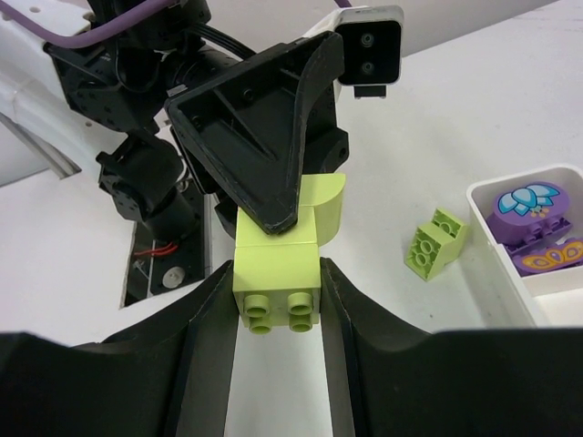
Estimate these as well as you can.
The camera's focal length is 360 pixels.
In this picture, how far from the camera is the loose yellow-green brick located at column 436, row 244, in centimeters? The loose yellow-green brick located at column 436, row 244 sits about 32.8 centimeters away.
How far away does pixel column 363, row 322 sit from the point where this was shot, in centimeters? Pixel column 363, row 322 sits about 8.2 centimeters away.
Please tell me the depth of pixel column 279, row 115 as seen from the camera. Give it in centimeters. Estimated at 17.6 centimeters.
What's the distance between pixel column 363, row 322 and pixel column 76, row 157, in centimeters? approx 39.5 centimeters
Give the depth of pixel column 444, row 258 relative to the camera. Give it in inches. Depth: 13.4 inches.
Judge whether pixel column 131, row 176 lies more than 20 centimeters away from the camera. Yes
